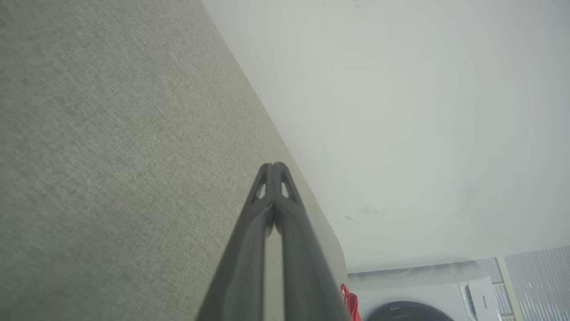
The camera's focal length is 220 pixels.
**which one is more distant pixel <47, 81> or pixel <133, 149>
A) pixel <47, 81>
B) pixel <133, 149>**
B

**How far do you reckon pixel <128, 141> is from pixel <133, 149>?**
0.7 centimeters

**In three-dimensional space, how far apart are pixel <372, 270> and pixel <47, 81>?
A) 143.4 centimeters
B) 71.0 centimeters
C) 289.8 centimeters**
A

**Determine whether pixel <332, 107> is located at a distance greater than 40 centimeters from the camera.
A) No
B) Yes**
B

